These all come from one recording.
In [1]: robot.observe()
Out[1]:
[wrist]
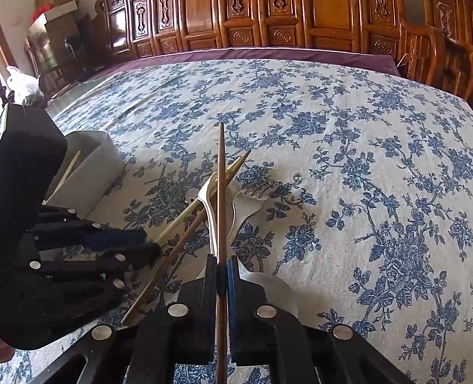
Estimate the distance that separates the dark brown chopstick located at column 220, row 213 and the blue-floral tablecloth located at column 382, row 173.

around 7.5 in

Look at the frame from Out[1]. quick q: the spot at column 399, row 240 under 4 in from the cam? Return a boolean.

false

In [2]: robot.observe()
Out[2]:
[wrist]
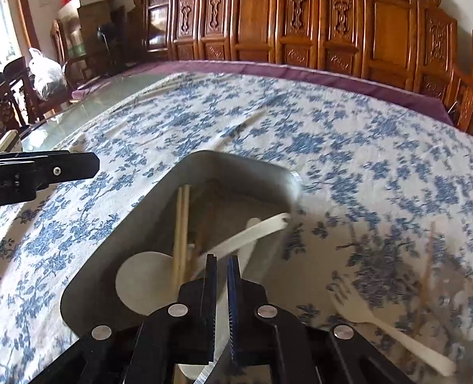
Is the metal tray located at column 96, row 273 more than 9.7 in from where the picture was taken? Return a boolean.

false

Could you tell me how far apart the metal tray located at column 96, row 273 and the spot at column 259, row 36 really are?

around 51.4 in

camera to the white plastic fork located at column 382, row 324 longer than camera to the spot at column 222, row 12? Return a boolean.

false

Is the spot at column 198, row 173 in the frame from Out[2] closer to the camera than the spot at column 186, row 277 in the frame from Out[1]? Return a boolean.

false

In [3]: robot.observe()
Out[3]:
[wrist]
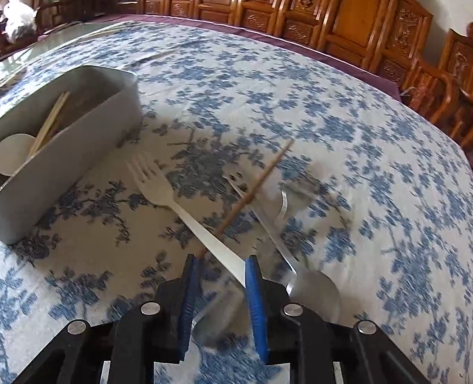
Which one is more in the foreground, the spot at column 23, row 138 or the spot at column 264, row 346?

the spot at column 264, row 346

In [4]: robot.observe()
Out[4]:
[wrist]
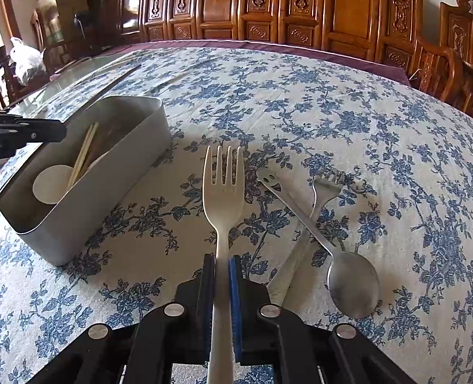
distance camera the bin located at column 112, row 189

around 8.2 in

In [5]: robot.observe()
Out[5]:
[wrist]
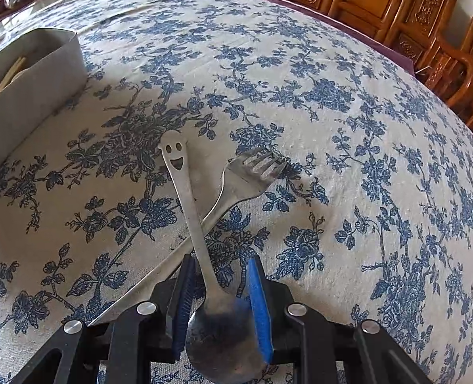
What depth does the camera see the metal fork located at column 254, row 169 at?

around 5.9 in

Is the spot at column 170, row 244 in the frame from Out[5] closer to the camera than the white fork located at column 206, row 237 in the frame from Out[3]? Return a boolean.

true

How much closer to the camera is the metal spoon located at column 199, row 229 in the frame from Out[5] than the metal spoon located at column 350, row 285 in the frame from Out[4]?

0.8 in

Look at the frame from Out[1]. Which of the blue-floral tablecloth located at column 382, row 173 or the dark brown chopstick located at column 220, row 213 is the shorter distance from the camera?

the dark brown chopstick

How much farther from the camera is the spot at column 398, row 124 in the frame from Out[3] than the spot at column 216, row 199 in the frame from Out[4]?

8.9 in

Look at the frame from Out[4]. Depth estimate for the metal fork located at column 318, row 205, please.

around 8.2 in

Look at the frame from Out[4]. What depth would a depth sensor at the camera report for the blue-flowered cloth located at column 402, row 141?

around 11.0 in

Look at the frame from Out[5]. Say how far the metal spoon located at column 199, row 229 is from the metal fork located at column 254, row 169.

around 2.0 in

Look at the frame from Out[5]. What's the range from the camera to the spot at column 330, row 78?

around 10.0 in

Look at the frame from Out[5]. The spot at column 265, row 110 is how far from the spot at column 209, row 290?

around 6.0 in

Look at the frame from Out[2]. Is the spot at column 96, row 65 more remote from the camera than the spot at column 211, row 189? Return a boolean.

true

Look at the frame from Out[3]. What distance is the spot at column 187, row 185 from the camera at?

around 8.1 in

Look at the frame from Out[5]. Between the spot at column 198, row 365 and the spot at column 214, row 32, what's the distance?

around 13.4 in

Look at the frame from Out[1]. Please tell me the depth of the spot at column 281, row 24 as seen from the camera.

around 37.6 in

